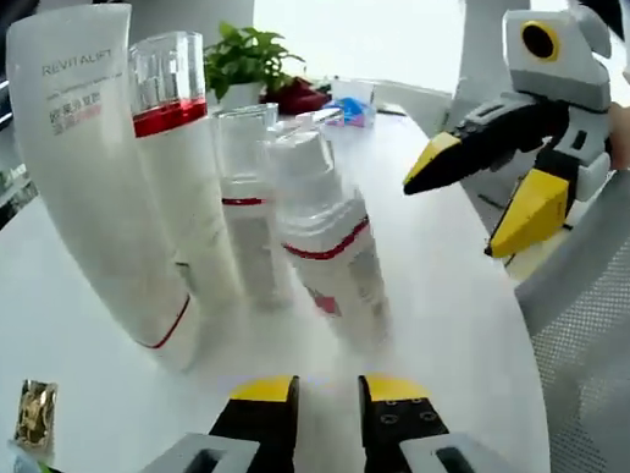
Q1. Between the spot at column 287, row 353 and the spot at column 492, row 80, which is nearer the lens? Use a full sentence.
A1. Depth-wise, of the spot at column 492, row 80 and the spot at column 287, row 353, the nearer is the spot at column 287, row 353.

Q2. Between the spot at column 465, row 75 and the spot at column 459, row 223, which is nearer the lens? Use a full sentence.
A2. Depth-wise, of the spot at column 459, row 223 and the spot at column 465, row 75, the nearer is the spot at column 459, row 223.

Q3. Between the spot at column 277, row 407 and the spot at column 316, row 359, which is nearer the lens? Use a full sentence.
A3. Depth-wise, of the spot at column 316, row 359 and the spot at column 277, row 407, the nearer is the spot at column 277, row 407.

Q4. How far back from the lens is the spot at column 435, row 99? I need it in m. A rough figure will do. Use a full sentence.
A4. The spot at column 435, row 99 lies at roughly 1.75 m from the camera.

Q5. what is distance between the spot at column 435, row 99 and the spot at column 459, row 223
I need it in m. A rough figure will do. Use a full sentence.
A5. As the crow flies, the spot at column 435, row 99 to the spot at column 459, row 223 is 2.04 m.

